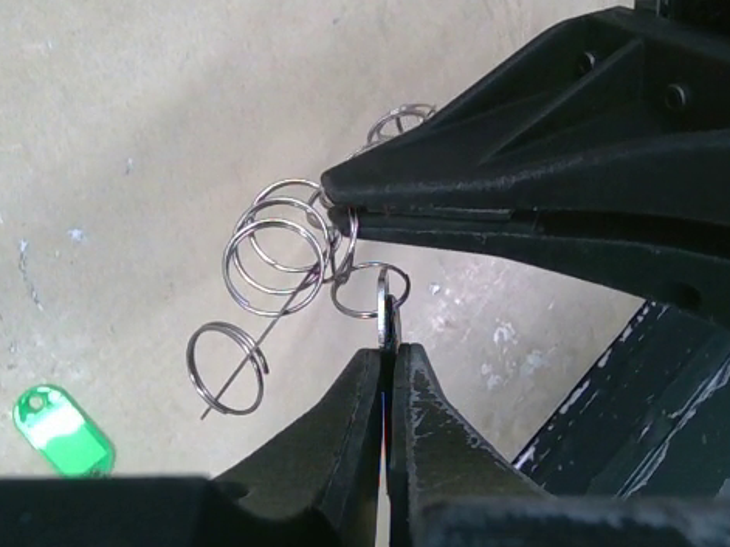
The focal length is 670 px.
Q: What's the z-distance of pixel (82, 106) from the camera? Measure in m. Number only.
A: 0.296
Q: Check: pixel (230, 0) nearer than 0.1m to camera?
A: No
Q: Depth reading at pixel (149, 456)? Measure in m. Number only.
A: 0.309
Q: Is pixel (507, 329) more in the foreground than pixel (389, 361)?
A: No
